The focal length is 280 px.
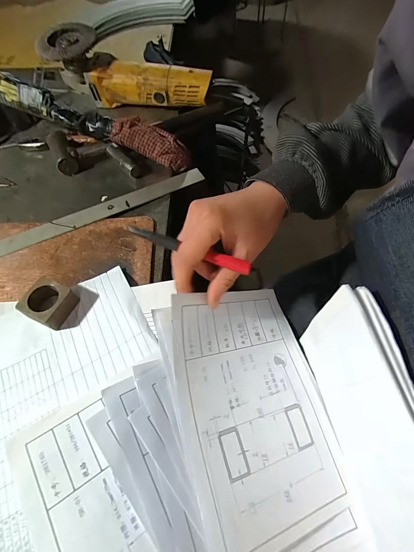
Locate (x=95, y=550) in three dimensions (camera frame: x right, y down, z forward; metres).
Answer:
(-0.073, 0.180, 0.184)

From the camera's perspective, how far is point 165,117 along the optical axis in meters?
0.512

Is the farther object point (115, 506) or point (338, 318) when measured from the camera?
point (338, 318)

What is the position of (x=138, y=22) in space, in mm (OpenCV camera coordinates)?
(-201, -740, 821)

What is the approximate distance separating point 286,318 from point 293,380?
68mm

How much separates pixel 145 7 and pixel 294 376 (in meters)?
1.111

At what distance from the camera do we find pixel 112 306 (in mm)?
299

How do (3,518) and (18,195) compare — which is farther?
(18,195)

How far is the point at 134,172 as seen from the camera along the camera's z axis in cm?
41.3

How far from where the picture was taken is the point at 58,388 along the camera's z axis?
0.838 feet

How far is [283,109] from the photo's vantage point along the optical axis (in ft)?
5.048

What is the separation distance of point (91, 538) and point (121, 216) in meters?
0.324

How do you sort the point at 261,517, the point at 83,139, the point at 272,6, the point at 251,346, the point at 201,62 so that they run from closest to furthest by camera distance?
the point at 261,517
the point at 251,346
the point at 83,139
the point at 201,62
the point at 272,6

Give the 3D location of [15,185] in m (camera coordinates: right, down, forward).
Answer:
(-0.289, -0.136, 0.423)

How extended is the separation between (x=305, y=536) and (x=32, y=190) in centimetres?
51.6

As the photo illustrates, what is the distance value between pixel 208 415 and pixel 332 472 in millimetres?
126

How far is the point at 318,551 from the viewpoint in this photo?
0.741 ft

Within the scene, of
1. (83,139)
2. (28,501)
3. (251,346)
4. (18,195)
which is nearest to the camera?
(28,501)

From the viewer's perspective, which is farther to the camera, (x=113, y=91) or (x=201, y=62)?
(x=201, y=62)

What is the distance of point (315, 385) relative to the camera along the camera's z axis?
0.291 m

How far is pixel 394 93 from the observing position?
0.224m

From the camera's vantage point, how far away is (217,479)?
21.9 centimetres

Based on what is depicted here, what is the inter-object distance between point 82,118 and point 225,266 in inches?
12.89
